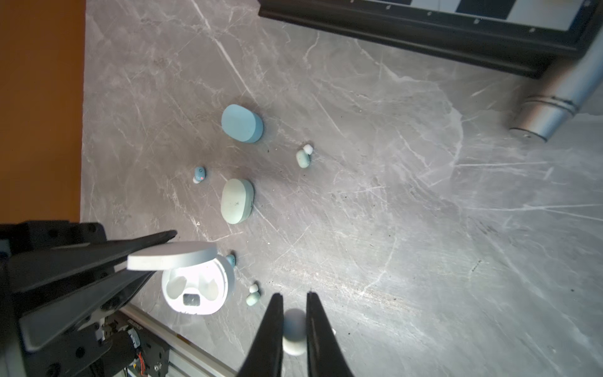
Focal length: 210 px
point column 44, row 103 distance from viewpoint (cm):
48.8
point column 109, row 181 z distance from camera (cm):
45.9
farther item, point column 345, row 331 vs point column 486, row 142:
point column 345, row 331
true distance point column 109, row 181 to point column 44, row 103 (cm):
24.7
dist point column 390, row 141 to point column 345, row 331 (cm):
21.6
